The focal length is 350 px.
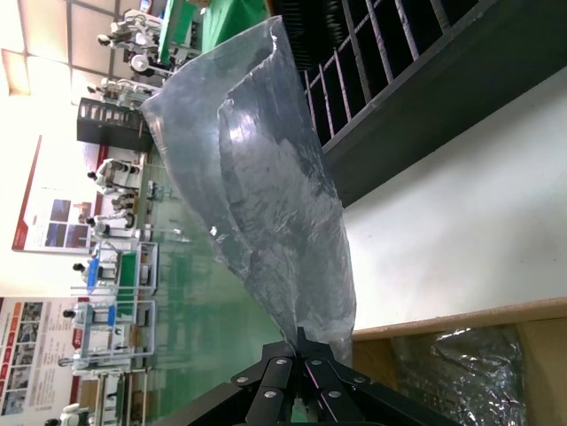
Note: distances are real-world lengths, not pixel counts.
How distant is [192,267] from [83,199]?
378.8 centimetres

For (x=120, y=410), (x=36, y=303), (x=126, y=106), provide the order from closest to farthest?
(x=120, y=410), (x=36, y=303), (x=126, y=106)

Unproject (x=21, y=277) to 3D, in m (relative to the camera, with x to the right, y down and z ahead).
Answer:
(-4.628, 1.175, 6.130)

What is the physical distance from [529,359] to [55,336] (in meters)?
7.368

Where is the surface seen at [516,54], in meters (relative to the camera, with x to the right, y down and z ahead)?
(0.235, -0.156, 0.343)

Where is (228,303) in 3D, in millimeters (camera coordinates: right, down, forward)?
(-500, 871, 3277)

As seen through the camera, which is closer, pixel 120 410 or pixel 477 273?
pixel 477 273

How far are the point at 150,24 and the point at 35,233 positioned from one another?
4.315m

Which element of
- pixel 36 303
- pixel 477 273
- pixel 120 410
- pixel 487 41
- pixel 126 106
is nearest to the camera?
pixel 487 41

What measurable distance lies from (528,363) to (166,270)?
5999mm

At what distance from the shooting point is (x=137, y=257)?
20.148ft

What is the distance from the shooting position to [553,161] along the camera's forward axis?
0.359 metres

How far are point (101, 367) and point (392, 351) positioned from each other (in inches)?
256.37

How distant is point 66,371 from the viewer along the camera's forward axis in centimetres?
595.1

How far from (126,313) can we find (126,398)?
51.76 inches

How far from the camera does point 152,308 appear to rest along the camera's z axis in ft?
20.095

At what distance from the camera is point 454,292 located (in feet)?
1.425

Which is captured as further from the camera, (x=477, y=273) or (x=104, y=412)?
(x=104, y=412)

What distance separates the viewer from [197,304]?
4.145 metres

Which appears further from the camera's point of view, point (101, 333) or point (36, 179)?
point (36, 179)

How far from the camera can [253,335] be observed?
269.7cm

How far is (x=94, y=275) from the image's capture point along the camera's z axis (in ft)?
19.033

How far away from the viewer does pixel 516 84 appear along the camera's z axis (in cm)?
38.2
